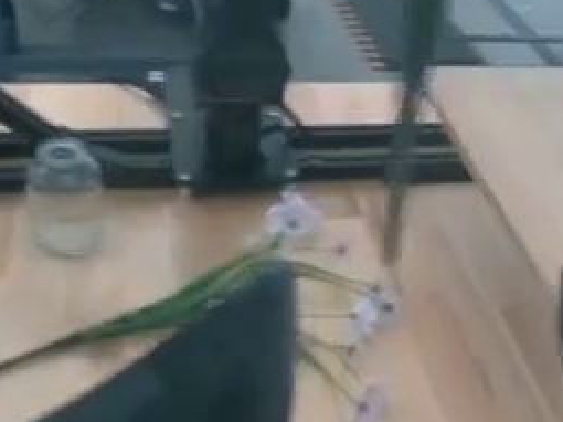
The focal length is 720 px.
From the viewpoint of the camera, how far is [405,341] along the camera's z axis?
2.009ft

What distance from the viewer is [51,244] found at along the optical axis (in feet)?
2.119

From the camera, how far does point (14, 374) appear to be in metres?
0.555

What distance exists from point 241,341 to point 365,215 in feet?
2.143

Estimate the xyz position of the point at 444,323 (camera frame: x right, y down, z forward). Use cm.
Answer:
(14.7, 10.0, 63.1)

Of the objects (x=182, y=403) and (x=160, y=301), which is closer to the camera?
(x=182, y=403)

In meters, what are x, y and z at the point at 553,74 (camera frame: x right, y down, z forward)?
(0.276, -0.139, 0.698)

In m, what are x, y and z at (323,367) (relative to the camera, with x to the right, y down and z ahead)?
(0.036, 0.127, 0.585)

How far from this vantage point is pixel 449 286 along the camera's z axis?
66.7 cm

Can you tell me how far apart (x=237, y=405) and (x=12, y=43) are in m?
2.066

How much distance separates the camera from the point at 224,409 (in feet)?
0.258

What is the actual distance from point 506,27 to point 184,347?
3.276 metres

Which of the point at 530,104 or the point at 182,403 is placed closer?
the point at 182,403

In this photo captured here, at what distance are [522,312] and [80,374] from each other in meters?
0.387

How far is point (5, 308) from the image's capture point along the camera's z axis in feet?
1.969

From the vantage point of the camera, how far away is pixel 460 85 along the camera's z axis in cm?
65.9

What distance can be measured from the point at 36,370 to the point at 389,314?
29.1cm

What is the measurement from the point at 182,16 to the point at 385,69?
2.513 ft

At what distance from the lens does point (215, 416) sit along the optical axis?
0.075 metres

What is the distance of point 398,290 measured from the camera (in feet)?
2.153
